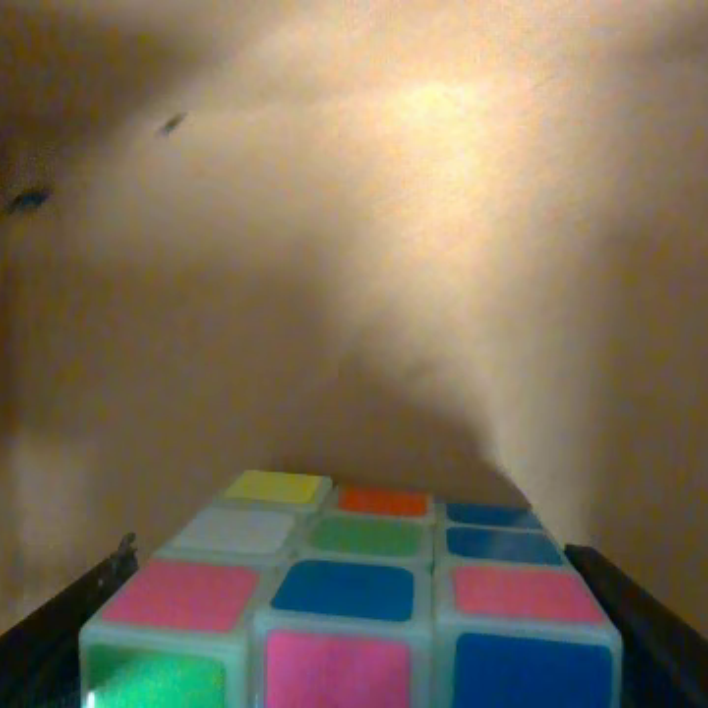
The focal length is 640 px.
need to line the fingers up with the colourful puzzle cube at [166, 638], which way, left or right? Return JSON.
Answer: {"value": "left"}
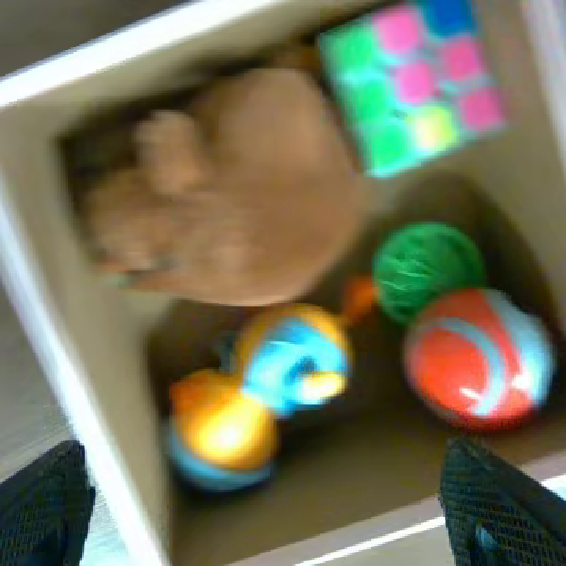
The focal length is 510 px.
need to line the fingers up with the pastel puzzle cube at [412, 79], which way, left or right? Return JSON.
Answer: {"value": "right"}
